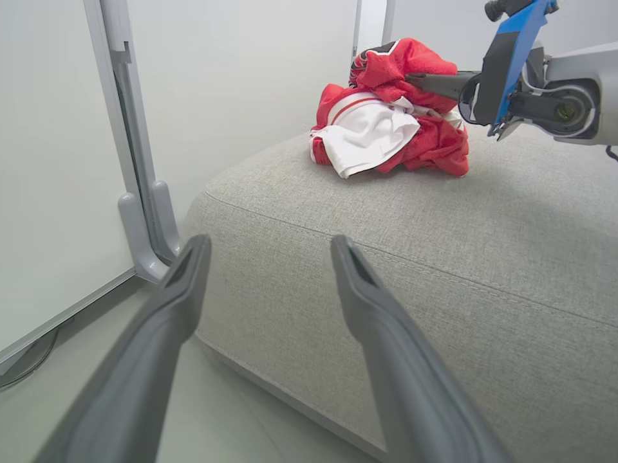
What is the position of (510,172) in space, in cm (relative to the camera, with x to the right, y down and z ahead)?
(22.6, -6.7, 36.6)

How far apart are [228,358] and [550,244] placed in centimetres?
38.2

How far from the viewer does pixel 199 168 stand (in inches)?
28.80

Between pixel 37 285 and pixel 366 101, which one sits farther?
pixel 37 285

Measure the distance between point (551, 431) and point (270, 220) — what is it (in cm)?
28.3

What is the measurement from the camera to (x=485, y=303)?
247 mm

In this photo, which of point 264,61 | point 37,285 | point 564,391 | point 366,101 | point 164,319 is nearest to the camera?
point 164,319

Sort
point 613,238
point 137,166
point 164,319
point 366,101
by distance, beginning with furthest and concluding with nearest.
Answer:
point 137,166 → point 366,101 → point 613,238 → point 164,319

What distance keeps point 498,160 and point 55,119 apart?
0.618 metres

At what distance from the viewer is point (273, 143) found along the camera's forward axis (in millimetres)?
986

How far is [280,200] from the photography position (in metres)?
0.341

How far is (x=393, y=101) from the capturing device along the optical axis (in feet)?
1.138

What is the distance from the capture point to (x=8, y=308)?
1.427 ft

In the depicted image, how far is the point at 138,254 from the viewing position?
63.4 centimetres

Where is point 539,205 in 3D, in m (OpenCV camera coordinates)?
(0.217, -0.025, 0.309)

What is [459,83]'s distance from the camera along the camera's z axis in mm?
306

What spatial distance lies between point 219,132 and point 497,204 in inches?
25.15

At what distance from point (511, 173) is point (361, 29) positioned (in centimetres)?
113.9

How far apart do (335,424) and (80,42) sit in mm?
641

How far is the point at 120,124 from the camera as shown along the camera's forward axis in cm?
52.7

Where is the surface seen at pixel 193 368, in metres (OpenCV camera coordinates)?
(-0.201, 0.242, 0.538)

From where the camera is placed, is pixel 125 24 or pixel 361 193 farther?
pixel 125 24

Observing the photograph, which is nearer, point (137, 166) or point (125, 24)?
point (125, 24)
